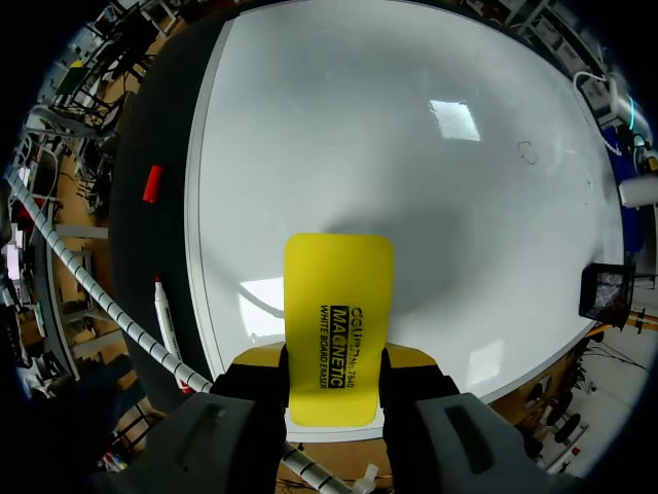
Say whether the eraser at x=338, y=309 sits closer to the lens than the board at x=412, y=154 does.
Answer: yes
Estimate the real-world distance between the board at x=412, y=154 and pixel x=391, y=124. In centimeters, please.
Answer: about 3.3 centimeters
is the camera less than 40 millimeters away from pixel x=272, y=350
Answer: no
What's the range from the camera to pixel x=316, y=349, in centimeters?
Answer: about 8.8 centimeters
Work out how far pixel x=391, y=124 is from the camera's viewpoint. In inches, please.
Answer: about 6.1 inches
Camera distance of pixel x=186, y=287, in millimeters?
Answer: about 162 millimeters
